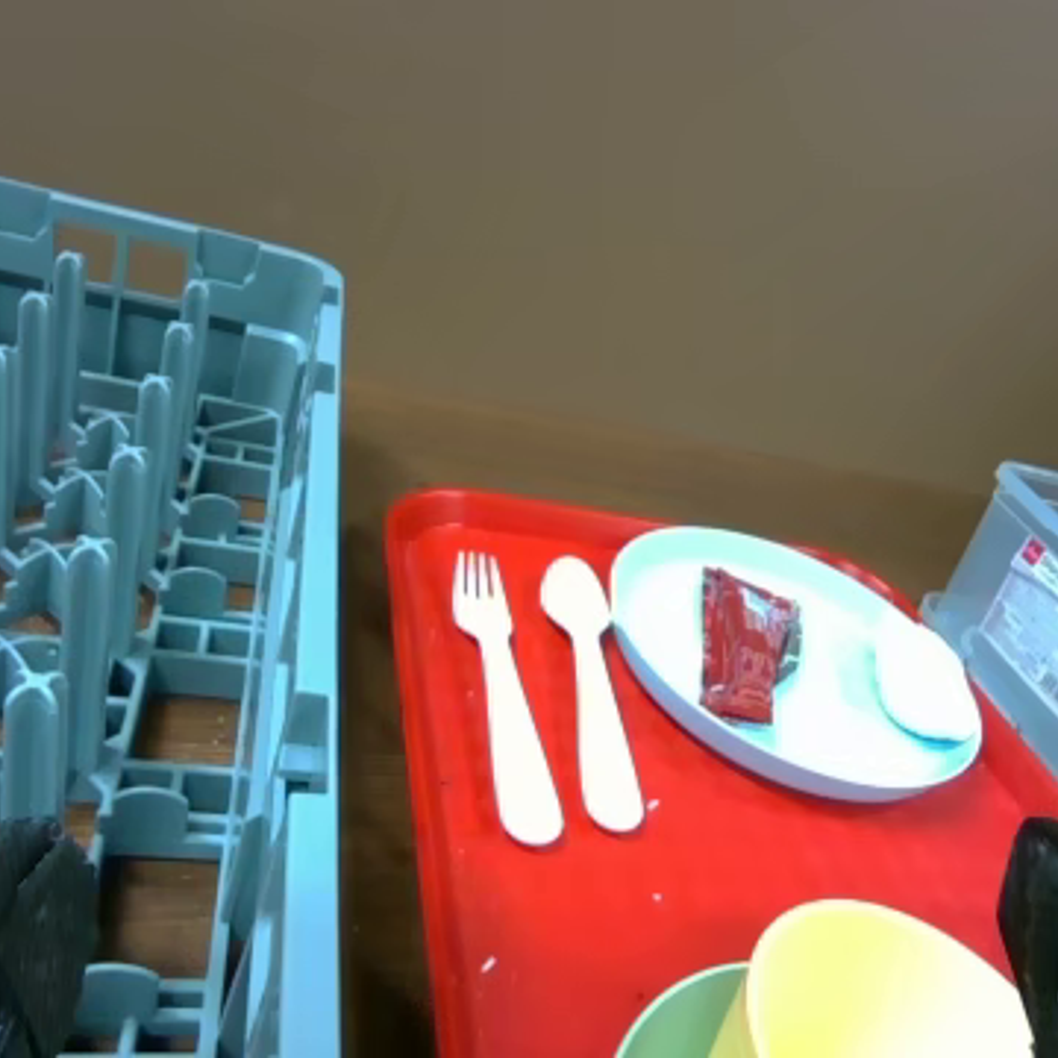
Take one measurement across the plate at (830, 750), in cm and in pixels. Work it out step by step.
True size ≈ 17.9 cm
Edges: (612, 580), (972, 760)
Size in pixels = √((972 − 612)² + (760 − 580)²) = 402 px
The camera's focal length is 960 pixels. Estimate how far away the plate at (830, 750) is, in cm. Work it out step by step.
Depth = focal length × true size ÷ size in pixels = 960 × 17.9 ÷ 402 = 42.7 cm
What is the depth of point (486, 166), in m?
0.552
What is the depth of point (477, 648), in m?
0.400
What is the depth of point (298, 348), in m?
0.468
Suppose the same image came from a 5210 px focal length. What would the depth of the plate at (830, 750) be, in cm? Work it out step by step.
Depth = focal length × true size ÷ size in pixels = 5210 × 17.9 ÷ 402 = 232.0 cm
